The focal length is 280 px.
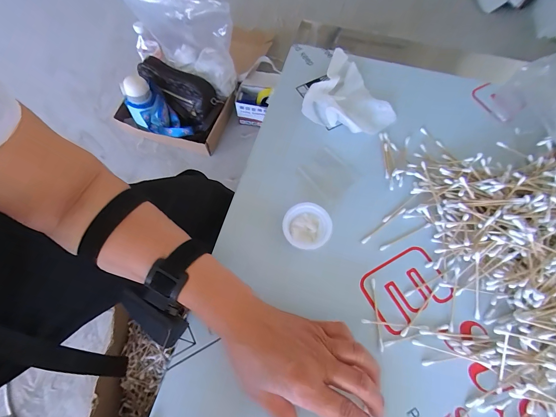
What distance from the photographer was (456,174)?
356 mm

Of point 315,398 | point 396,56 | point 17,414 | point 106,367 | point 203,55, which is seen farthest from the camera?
point 203,55

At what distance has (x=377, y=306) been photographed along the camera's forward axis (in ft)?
1.027

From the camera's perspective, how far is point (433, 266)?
12.72 inches

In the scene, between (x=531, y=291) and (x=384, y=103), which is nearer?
(x=531, y=291)

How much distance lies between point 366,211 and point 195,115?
28.03 inches

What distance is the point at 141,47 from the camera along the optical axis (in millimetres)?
889

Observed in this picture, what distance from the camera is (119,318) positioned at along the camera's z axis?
1.987ft

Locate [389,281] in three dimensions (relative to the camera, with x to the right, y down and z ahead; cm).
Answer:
(12.8, 8.4, 32.3)

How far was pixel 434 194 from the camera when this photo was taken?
35.0cm

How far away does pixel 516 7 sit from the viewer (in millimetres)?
1119

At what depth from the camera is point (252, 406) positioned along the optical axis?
276 mm

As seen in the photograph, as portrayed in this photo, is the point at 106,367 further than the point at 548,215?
Yes

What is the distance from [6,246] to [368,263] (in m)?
0.368

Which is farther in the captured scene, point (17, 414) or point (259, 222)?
point (17, 414)

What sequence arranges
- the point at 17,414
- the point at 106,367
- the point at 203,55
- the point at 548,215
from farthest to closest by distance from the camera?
the point at 203,55
the point at 17,414
the point at 106,367
the point at 548,215

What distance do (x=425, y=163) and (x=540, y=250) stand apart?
15.0 centimetres

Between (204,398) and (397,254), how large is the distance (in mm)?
260

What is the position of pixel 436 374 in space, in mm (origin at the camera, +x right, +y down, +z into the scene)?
(160, 169, 285)

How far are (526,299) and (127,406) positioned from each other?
2.425ft

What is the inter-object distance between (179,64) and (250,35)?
13.54 inches

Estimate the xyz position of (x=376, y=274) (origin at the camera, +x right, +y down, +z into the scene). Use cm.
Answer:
(11.3, 7.6, 32.4)

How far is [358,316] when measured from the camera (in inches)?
11.94
